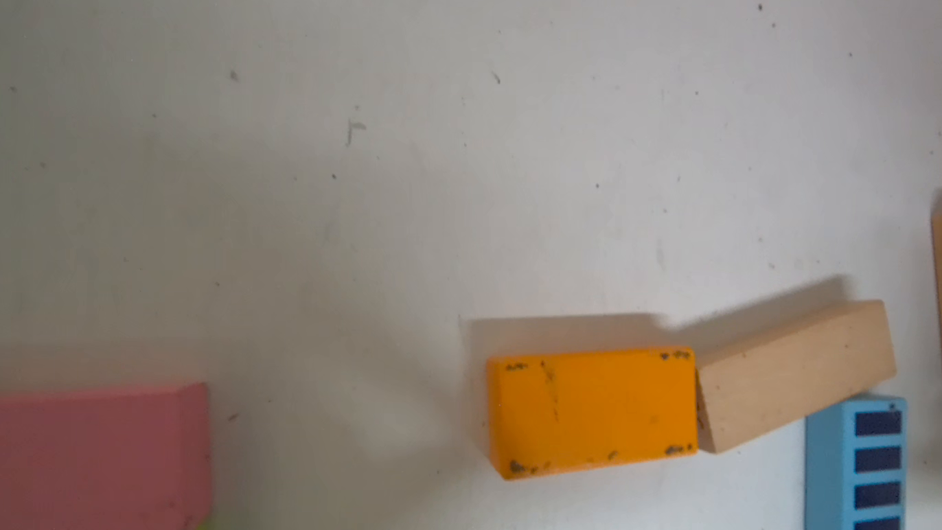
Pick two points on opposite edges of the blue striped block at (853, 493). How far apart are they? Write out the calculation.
Actual size ≈ 3.1 cm
Edges: (805, 493), (904, 494)
Size in the image = √((904 - 805)² + (494 - 493)²) = 99 px
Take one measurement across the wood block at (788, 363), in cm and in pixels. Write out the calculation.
Actual size ≈ 2.7 cm
Edges: (774, 328), (810, 413)
Size in the image = √((810 - 774)² + (413 - 328)²) = 92 px
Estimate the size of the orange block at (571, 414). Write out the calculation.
Actual size ≈ 5.8 cm
Edges: (489, 419), (696, 407)
Size in the image = √((696 - 489)² + (419 - 407)²) = 207 px
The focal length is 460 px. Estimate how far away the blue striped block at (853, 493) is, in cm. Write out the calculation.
Depth = focal length × actual size / size in the image = 460 × 3.1 / 99 = 14.4 cm
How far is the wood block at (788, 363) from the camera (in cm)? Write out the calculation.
Depth = focal length × actual size / size in the image = 460 × 2.7 / 92 = 13.5 cm
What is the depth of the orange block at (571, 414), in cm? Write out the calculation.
Depth = focal length × actual size / size in the image = 460 × 5.8 / 207 = 12.9 cm
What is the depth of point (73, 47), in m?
0.10
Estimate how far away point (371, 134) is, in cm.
11.7
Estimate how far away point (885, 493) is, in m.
0.15
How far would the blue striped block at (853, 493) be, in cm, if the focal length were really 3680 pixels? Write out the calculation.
Depth = focal length × actual size / size in the image = 3680 × 3.1 / 99 = 115.2 cm
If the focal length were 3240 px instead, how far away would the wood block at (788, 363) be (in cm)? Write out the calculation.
Depth = focal length × actual size / size in the image = 3240 × 2.7 / 92 = 95.1 cm
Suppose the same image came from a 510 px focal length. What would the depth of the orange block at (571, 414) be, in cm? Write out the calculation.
Depth = focal length × actual size / size in the image = 510 × 5.8 / 207 = 14.3 cm
